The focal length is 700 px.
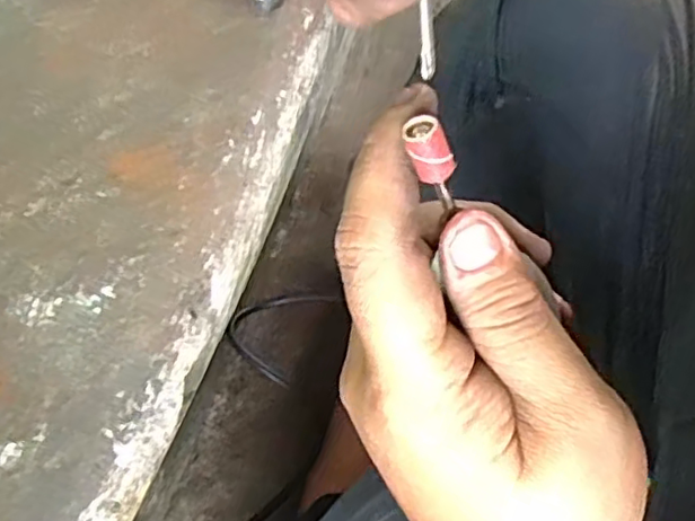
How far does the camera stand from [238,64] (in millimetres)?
380

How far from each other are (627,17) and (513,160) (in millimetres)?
93

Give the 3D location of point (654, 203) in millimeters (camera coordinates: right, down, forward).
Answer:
(161, -30, 376)

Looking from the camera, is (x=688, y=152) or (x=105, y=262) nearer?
(x=105, y=262)

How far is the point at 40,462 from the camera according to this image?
29.2cm

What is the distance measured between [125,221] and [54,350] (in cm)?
6.9

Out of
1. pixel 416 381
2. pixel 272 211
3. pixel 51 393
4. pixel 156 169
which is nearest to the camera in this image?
pixel 416 381

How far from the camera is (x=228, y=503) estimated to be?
50.1 centimetres

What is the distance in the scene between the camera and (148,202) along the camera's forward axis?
34.3 centimetres

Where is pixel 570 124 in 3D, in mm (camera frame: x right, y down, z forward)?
(120, -73, 384)

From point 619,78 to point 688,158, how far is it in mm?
55

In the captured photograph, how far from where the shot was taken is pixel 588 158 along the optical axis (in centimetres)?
38.4

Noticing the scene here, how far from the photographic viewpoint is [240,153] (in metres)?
0.364

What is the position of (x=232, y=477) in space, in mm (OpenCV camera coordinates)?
(-83, 158, 508)

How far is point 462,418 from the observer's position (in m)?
0.158

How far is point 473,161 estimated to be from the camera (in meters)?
0.405

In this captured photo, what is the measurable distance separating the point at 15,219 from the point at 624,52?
1.062ft

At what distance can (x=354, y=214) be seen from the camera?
0.506 ft

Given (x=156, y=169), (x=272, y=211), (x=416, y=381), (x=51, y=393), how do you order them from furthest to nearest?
(x=272, y=211)
(x=156, y=169)
(x=51, y=393)
(x=416, y=381)

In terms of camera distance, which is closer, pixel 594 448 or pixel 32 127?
pixel 594 448

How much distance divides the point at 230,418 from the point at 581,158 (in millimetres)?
311

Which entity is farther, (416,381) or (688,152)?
(688,152)

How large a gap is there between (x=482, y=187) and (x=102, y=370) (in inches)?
9.01
